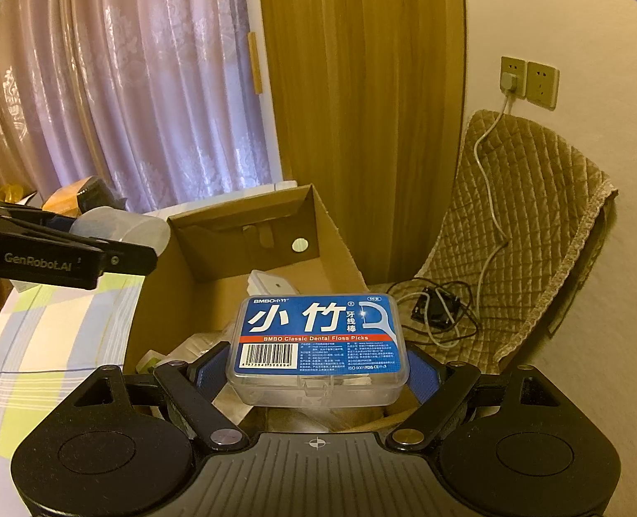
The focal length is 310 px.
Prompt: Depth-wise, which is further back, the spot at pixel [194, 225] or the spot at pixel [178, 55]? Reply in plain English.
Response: The spot at pixel [178, 55], it's more distant.

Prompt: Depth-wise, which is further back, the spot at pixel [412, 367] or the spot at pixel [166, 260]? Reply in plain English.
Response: The spot at pixel [166, 260], it's more distant.

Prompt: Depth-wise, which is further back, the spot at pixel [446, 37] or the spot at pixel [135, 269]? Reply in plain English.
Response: The spot at pixel [446, 37], it's more distant.

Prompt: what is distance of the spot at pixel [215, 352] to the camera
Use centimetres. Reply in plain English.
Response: About 11.3cm from the camera.

